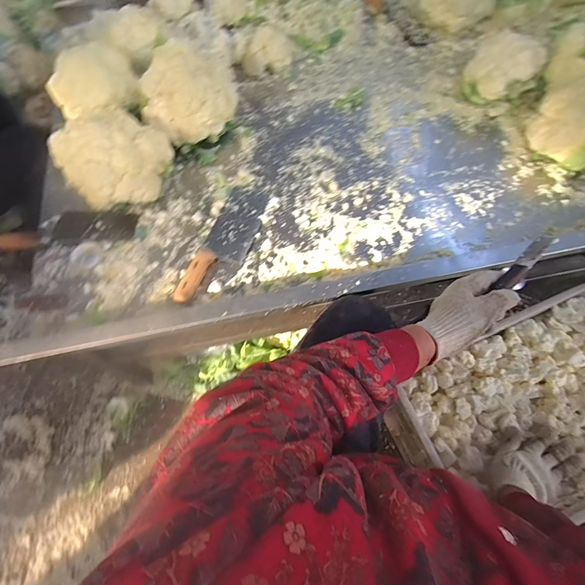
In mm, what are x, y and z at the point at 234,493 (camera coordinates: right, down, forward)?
(-26, 90, 151)

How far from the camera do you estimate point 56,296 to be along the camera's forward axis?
646 millimetres

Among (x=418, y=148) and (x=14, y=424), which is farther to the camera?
(x=14, y=424)

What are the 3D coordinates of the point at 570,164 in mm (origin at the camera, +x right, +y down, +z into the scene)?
(597, -274, 723)

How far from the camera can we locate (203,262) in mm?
646

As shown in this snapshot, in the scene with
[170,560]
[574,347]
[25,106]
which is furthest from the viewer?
[25,106]

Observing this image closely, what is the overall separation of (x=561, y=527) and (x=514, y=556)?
1.137 ft

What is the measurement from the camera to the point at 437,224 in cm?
67.9

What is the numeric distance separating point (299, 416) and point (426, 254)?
489 mm

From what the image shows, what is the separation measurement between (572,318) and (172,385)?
3.352 ft

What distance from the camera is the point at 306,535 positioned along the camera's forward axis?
0.423 ft

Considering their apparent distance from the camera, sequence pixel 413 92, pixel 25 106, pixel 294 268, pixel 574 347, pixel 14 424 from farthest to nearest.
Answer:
pixel 25 106, pixel 14 424, pixel 413 92, pixel 574 347, pixel 294 268

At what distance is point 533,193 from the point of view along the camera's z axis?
28.28 inches

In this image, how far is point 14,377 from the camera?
98.3 cm

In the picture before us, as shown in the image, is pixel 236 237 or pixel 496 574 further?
pixel 236 237

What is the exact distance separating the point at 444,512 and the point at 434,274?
1.351ft

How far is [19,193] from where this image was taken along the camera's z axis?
2.843 feet

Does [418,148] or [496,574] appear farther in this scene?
[418,148]

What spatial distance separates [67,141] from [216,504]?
2.389 feet

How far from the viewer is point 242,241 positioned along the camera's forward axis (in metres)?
0.680

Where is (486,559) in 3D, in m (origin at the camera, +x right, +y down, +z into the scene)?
(0.116, 0.161, 0.202)

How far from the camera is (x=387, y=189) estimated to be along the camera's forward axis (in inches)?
28.48

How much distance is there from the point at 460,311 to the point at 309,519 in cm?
35.6
